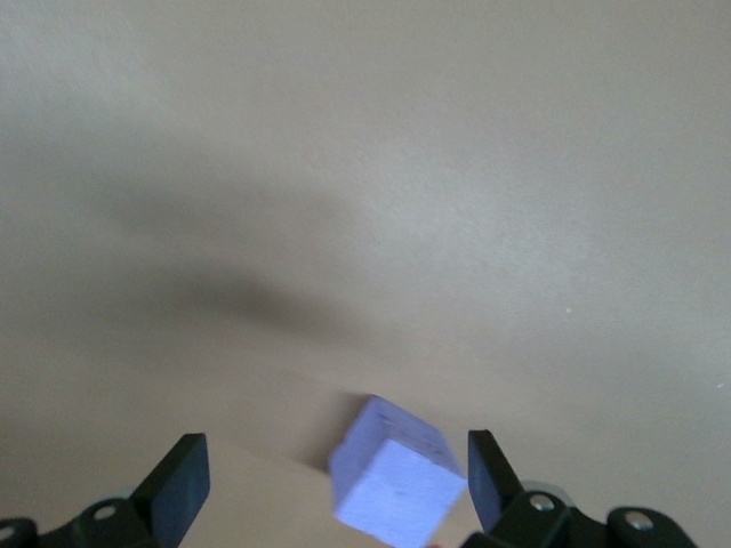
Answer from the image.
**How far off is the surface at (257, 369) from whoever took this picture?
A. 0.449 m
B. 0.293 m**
B

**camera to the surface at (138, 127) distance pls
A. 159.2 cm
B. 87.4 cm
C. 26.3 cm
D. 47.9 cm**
C

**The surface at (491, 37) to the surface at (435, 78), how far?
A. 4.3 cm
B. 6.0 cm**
A

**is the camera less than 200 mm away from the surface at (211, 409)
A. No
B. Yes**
A

